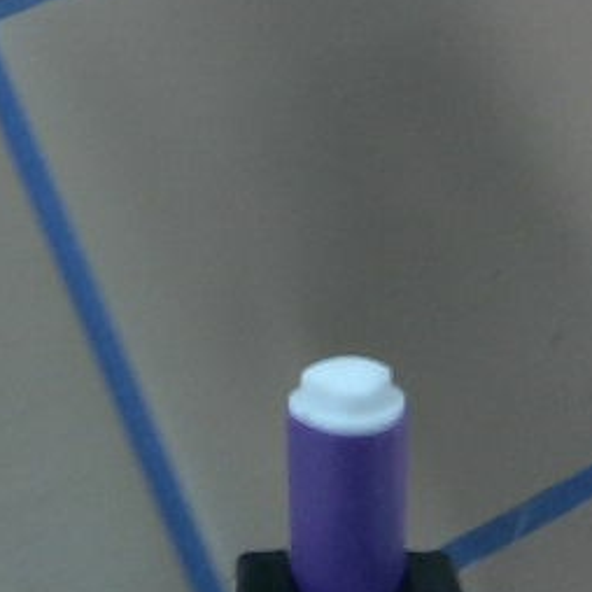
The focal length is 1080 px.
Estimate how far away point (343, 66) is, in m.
0.394
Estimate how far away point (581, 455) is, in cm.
37.7
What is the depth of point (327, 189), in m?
0.386
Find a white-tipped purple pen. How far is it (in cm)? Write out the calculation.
Position in the image: (350, 448)
Edge pixels: (294, 572), (402, 572)
Size in pixels = 402 - 294 = 108 px
Actual size ≈ 1.4 cm
Depth = focal length × actual size / size in pixels = 1080 × 1.4 / 108 = 14.0 cm
